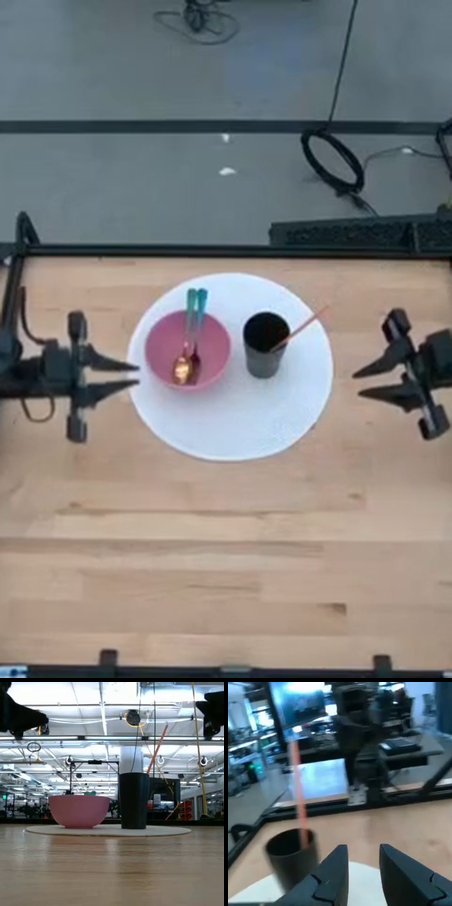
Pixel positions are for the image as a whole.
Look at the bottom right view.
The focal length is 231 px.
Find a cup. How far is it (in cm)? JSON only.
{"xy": [291, 856], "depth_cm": 30.3}
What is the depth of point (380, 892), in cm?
39.4
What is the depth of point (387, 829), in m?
0.59
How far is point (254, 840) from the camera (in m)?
0.67
